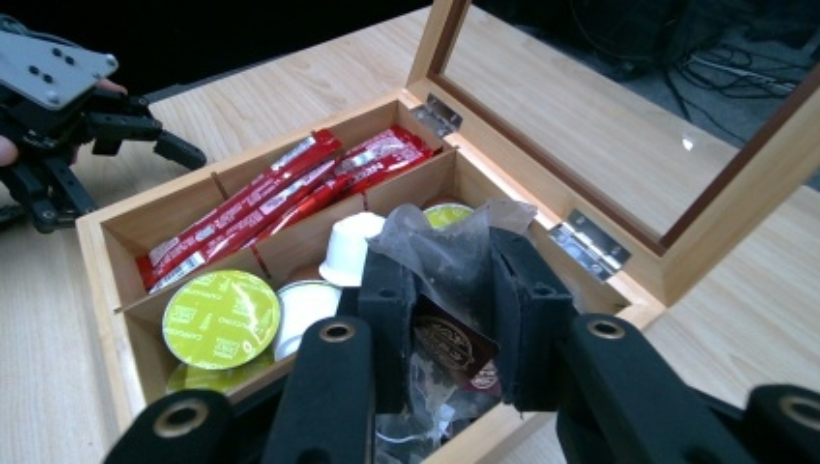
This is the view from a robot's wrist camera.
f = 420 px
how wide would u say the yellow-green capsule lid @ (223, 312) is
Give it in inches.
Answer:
Something like 2.1 inches.
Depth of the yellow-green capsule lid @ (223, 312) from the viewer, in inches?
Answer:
Roughly 8.1 inches.
